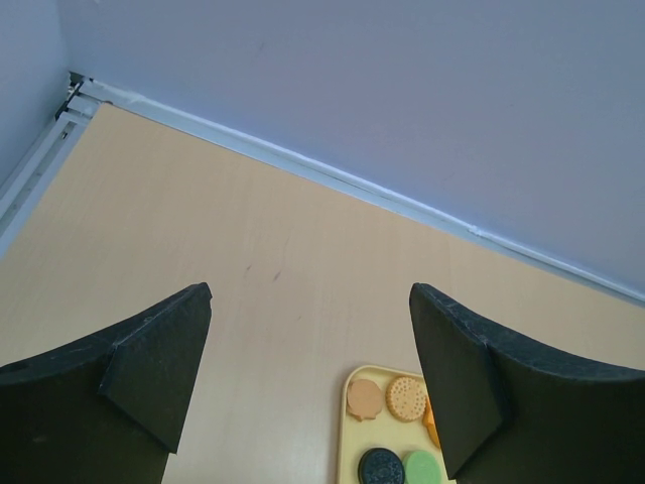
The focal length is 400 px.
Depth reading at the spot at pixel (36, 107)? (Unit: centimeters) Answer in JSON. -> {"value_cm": 43.7}
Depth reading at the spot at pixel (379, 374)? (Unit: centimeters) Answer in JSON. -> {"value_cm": 44.6}
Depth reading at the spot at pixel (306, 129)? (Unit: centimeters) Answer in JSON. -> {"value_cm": 52.8}
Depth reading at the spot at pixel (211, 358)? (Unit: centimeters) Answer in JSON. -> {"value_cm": 38.3}
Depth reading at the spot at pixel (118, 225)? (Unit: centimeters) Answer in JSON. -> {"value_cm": 40.8}
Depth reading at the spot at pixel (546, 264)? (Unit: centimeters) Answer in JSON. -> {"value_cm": 68.6}
